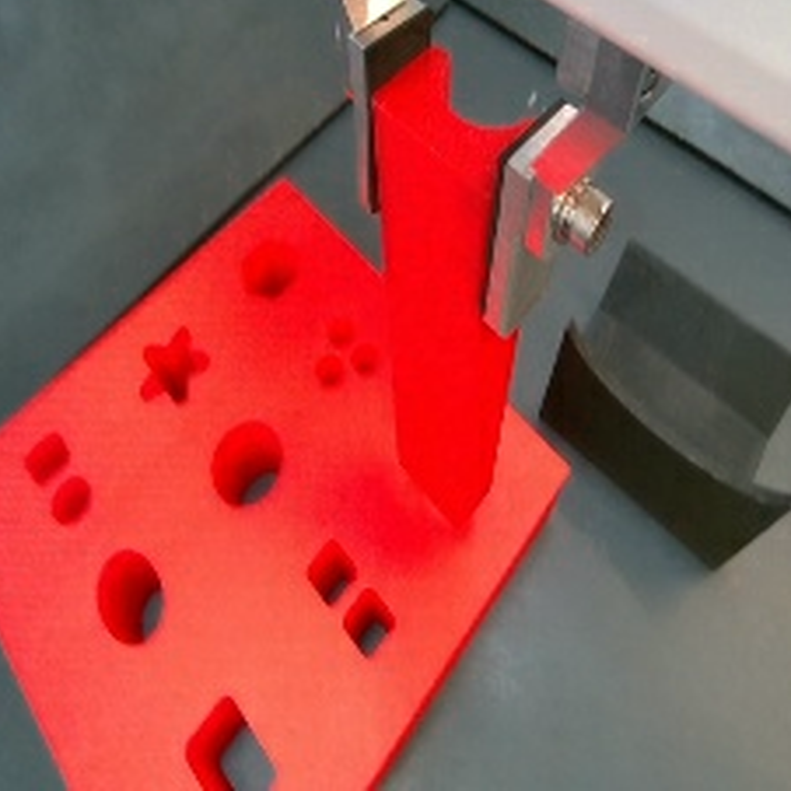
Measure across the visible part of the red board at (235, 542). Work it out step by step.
Real size ≈ 22.8 cm
Edge pixels: (69, 372), (411, 723)
Apparent size = √((411 − 69)² + (723 − 372)²) = 490 px
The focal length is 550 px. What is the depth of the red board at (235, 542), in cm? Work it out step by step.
Distance from the camera = focal length × real size / apparent size = 550 × 22.8 / 490 = 25.6 cm
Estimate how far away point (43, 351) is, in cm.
34.1
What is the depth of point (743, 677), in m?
0.28
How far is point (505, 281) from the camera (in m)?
0.13
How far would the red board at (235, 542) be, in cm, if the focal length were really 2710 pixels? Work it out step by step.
Distance from the camera = focal length × real size / apparent size = 2710 × 22.8 / 490 = 126.1 cm
